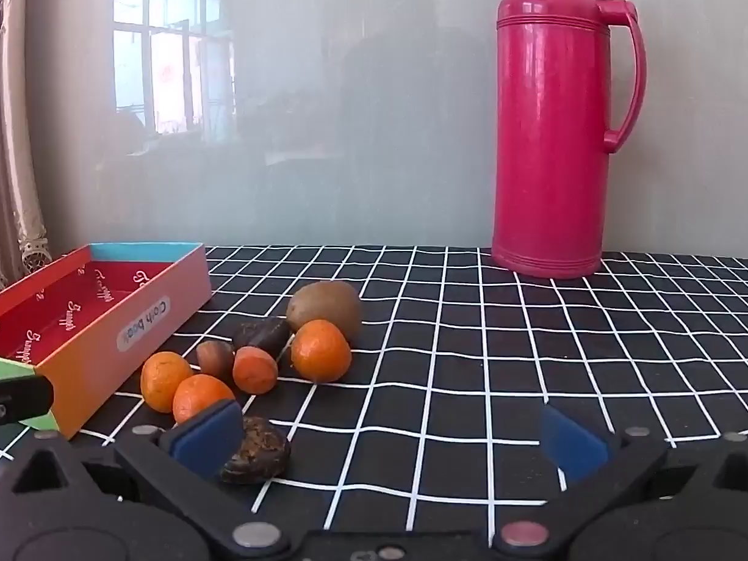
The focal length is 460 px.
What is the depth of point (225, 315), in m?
0.41
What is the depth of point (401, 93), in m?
0.54
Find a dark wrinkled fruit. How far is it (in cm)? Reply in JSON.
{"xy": [262, 458], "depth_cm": 21.6}
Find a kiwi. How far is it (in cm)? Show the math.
Position in the image: (333, 301)
Endpoints: (289, 301), (361, 314)
Apparent size = sqrt((361 - 289)**2 + (314 - 301)**2) = 73 px
Real size ~ 5.5 cm
Depth = focal length * real size / apparent size = 460 * 5.5 / 73 = 34.7 cm
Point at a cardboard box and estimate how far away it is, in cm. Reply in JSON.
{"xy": [109, 323], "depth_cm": 28.0}
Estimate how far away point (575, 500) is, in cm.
6.2
